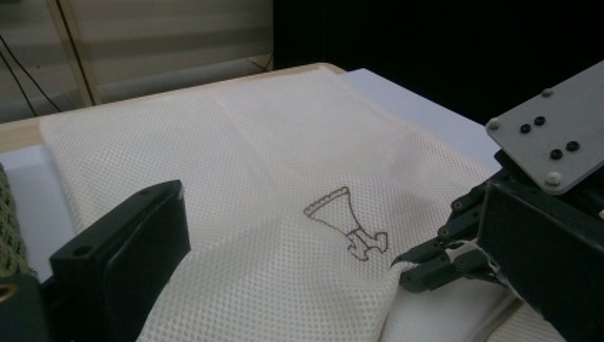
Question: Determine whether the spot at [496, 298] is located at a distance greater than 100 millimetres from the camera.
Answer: yep

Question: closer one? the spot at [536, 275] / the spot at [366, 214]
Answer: the spot at [536, 275]

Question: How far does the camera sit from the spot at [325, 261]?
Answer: 235 millimetres

